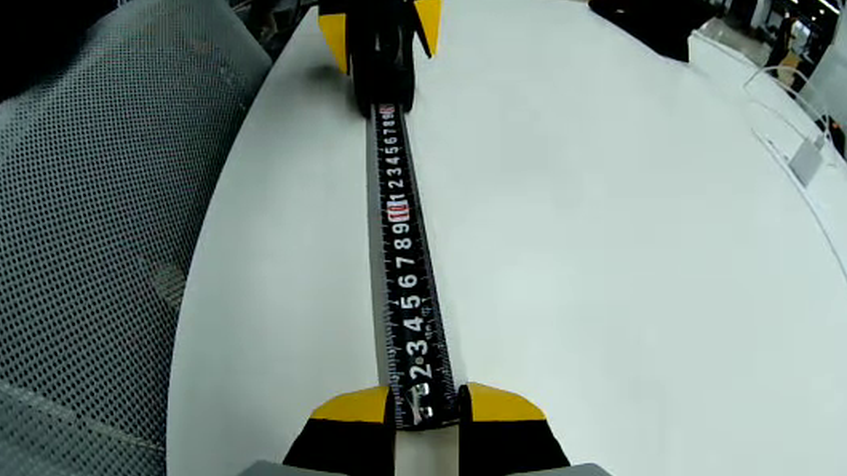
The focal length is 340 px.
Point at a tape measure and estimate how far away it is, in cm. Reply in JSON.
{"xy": [422, 385], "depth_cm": 11.7}
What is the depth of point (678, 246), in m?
0.17
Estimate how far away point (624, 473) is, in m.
0.10
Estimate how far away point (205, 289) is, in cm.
15.6
